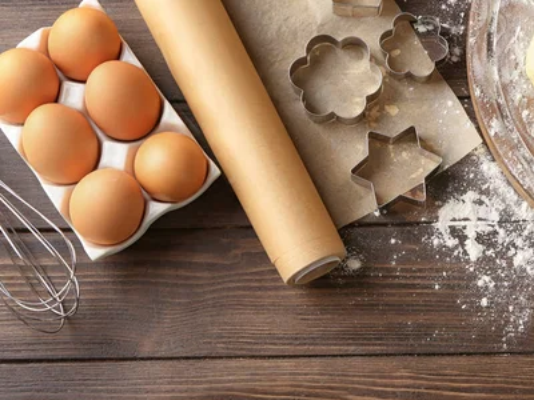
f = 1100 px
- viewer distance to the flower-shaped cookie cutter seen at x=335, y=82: 71.6 cm.
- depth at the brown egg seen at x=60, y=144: 65.1 cm.
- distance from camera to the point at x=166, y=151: 65.7 cm.
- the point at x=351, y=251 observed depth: 69.6 cm.
